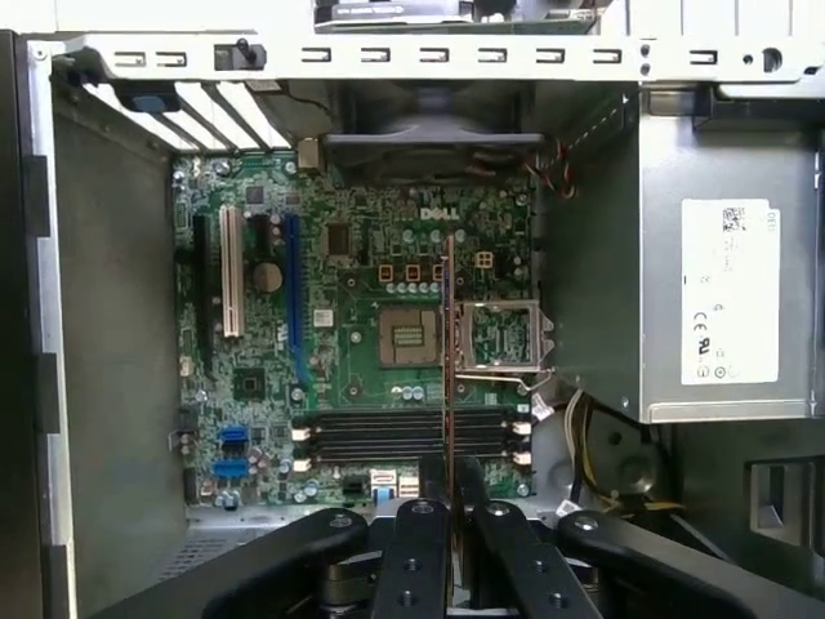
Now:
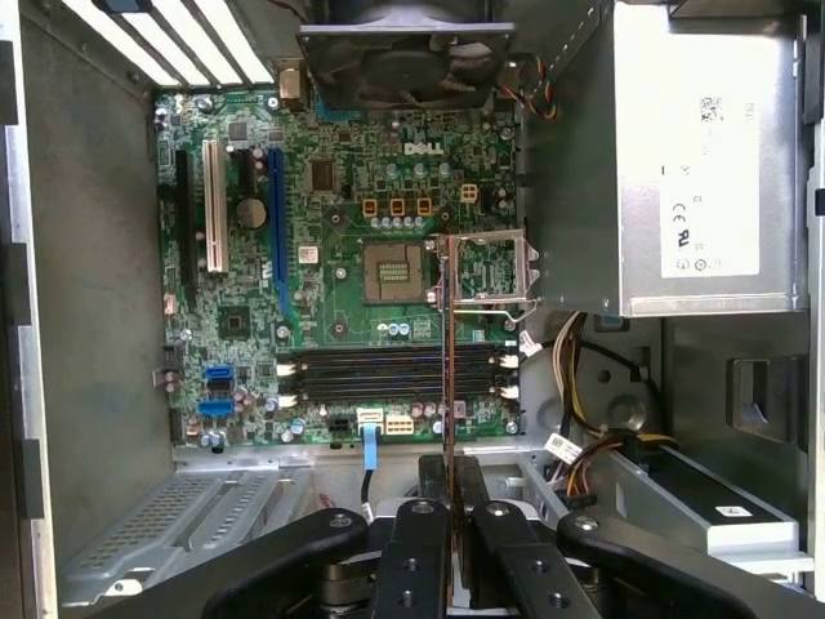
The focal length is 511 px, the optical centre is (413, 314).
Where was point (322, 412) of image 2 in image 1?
[336, 474]
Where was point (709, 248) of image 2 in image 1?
[729, 356]
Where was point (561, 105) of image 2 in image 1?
[580, 186]
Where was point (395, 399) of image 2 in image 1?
[408, 461]
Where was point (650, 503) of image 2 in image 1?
hidden
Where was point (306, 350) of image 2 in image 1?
[320, 412]
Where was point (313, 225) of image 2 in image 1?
[329, 288]
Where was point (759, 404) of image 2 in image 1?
[776, 507]
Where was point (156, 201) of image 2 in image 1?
[173, 265]
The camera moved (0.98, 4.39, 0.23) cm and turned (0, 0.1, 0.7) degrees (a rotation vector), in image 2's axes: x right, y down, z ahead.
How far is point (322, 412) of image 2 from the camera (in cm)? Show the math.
In image 1: (336, 474)
Lens distortion: small
Without the rotation = (336, 474) rotated by (0, -0.1, -0.7) degrees = (337, 475)
Disparity in y = 475 - 412 = 63 px
Pixels from centre = 475 - 314 = 161 px
Depth = (focal length · move down - pixels from centre · move ahead) / disparity = (511 · 4.39 - 161 · 0.23) / 63 = (2243.29 - 37.03) / 63 = 2206.26 / 63 = 35.0 cm
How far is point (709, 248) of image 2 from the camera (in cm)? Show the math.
In image 1: (729, 356)
Lens distortion: small
Without the rotation = (729, 356) rotated by (0, -0.1, -0.7) degrees = (728, 352)
Disparity in y = 352 - 248 = 104 px
Pixels from centre = 352 - 314 = 38 px
Depth = (focal length · move down - pixels from centre · move ahead) / disparity = (511 · 4.39 - 38 · 0.23) / 104 = (2243.29 - 8.74) / 104 = 2234.55 / 104 = 21.5 cm
